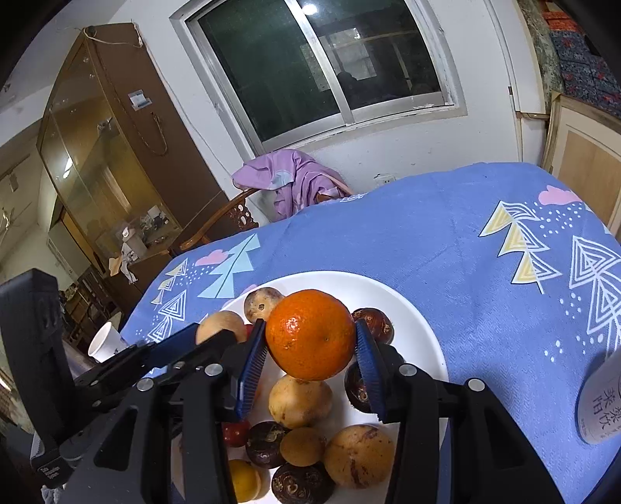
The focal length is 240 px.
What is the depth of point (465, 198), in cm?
27.6
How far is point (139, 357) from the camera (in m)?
0.138
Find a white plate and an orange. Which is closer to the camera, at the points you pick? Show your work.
White plate: pixel (415, 340), depth ≈ 15.7 cm
Orange: pixel (311, 329), depth ≈ 10.0 cm
Compare the depths: 10.0 < 15.7
Closer: orange
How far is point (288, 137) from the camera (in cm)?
118.8
